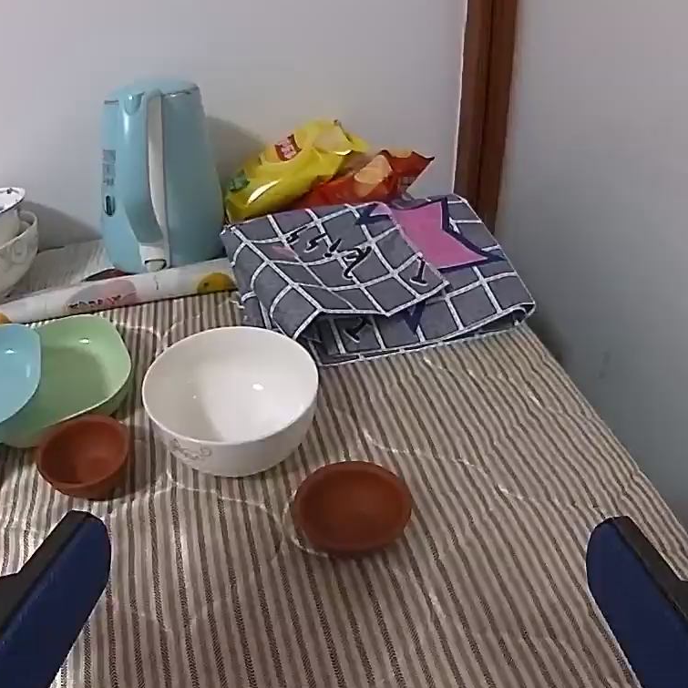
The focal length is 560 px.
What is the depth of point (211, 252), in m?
0.610
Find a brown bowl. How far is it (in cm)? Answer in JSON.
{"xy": [350, 507], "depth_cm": 35.3}
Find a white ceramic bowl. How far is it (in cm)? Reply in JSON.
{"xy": [229, 399], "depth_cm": 41.8}
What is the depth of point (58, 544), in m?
0.087
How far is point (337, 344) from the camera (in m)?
0.488
